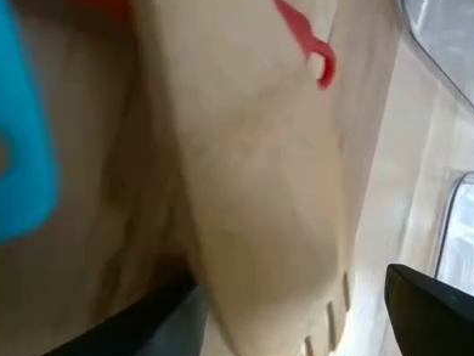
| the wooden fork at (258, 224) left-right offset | left 1.2 centimetres |
